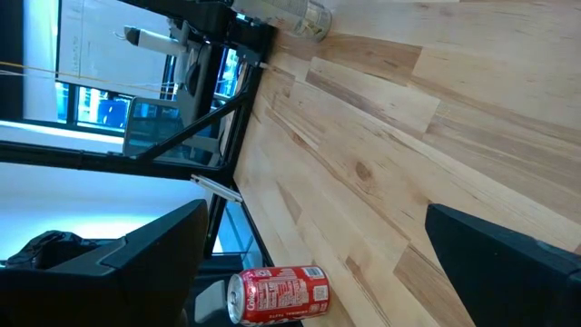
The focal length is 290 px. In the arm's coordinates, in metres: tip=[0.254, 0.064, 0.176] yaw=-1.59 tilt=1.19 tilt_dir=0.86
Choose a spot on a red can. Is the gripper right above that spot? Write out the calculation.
Red can: at (277, 295)
Spot straight below the gripper: (563, 229)
Error right in the picture ≈ -0.251 m
Error up in the picture ≈ -0.067 m
Picture right, in the arm's axes = (cos(yaw), sin(yaw)) = (cos(-1.59), sin(-1.59)) = (-0.019, -1.000)
Picture up, in the arm's axes = (-sin(yaw), cos(yaw)) = (1.000, -0.019)
Move = error right × picture right + error up × picture up = -0.251 × (-0.019, -1.000) + (-0.067) × (1.000, -0.019) = (-0.062, 0.252) m
Goal = tip + move = (0.254, 0.064) + (-0.062, 0.252) = (0.192, 0.316) m
Length of the move = √((-0.062)² + 0.252²) = 0.260 m
Lined up (within 0.02 m)? 0.260 ≥ 0.02, so no
